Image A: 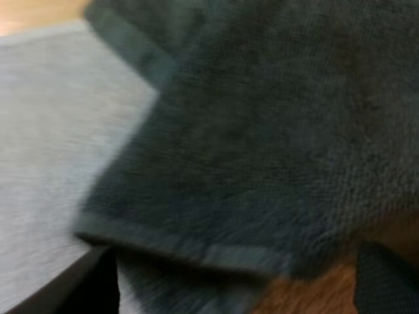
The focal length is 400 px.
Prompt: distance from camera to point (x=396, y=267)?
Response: Approx. 10.8 centimetres.

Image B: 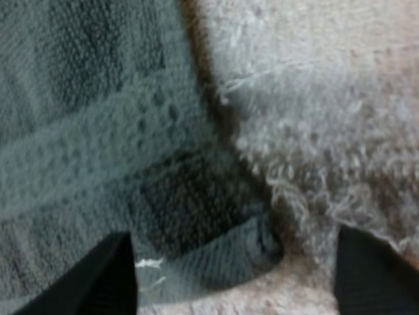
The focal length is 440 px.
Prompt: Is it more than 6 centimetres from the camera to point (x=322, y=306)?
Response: Yes.

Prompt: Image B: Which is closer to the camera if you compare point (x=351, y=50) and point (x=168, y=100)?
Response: Point (x=351, y=50).

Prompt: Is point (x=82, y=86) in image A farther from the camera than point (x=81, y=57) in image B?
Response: Yes.

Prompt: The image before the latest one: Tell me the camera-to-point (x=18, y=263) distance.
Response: Approx. 16.0 centimetres.

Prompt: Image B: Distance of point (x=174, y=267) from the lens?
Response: Approx. 14.4 centimetres.

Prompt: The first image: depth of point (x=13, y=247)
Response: Approx. 16.3 centimetres.

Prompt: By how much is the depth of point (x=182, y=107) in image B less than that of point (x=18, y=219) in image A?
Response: 3.3 centimetres.

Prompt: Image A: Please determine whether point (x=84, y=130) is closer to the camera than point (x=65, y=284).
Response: No.

